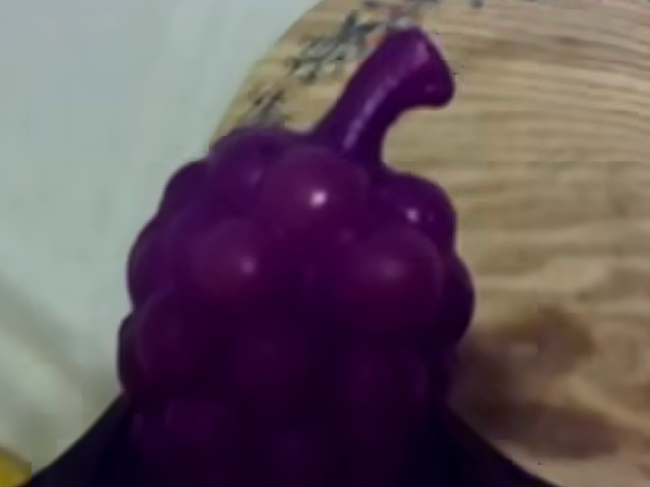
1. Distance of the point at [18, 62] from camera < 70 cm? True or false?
true
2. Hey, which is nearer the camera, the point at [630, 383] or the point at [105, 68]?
the point at [630, 383]
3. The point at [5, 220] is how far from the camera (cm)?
31.8 cm
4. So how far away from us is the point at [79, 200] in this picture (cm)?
30.7 cm
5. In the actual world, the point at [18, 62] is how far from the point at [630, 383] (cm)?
36.9 cm
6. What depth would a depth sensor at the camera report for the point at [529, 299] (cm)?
26.2 cm
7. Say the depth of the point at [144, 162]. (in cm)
30.0 cm
